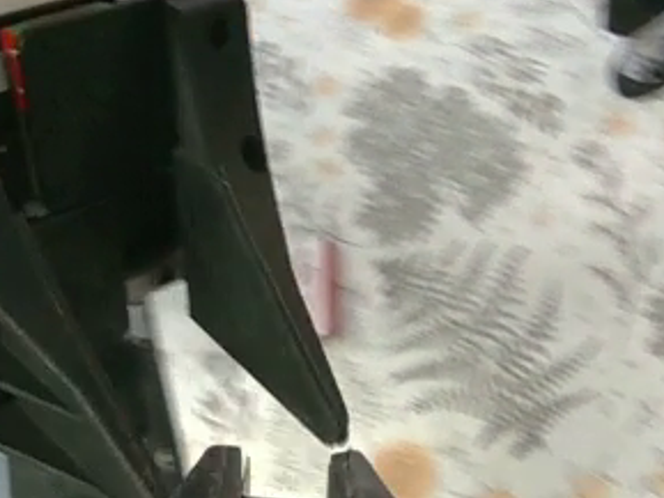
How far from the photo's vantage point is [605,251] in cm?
50.9

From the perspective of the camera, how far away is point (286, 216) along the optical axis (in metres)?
0.636

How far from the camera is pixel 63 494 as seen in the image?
0.591 m

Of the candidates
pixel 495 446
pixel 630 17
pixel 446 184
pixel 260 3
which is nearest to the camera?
pixel 495 446

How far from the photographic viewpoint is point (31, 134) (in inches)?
9.87

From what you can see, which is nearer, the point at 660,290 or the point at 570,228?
the point at 660,290

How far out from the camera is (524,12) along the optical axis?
633 mm

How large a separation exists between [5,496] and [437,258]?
31.3 cm

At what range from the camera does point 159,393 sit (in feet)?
1.985

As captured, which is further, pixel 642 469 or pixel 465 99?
pixel 465 99

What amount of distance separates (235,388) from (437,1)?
0.293 metres

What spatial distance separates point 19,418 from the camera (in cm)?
26.1

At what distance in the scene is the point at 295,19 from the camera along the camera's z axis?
29.41 inches

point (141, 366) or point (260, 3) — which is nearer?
point (141, 366)

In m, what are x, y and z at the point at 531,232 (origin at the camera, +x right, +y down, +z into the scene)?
(0.106, -0.008, 0.537)

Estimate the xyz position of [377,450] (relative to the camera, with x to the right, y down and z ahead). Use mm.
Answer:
(24, 104, 507)

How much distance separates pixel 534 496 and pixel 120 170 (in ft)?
0.890

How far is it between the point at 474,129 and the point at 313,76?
147 mm

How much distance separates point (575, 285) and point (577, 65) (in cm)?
14.9

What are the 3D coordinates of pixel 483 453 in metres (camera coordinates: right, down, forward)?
(0.073, 0.099, 0.478)

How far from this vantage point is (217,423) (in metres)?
0.570

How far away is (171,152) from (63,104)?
0.037 m

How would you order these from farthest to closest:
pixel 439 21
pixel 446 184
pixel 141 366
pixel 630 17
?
pixel 439 21 → pixel 141 366 → pixel 446 184 → pixel 630 17
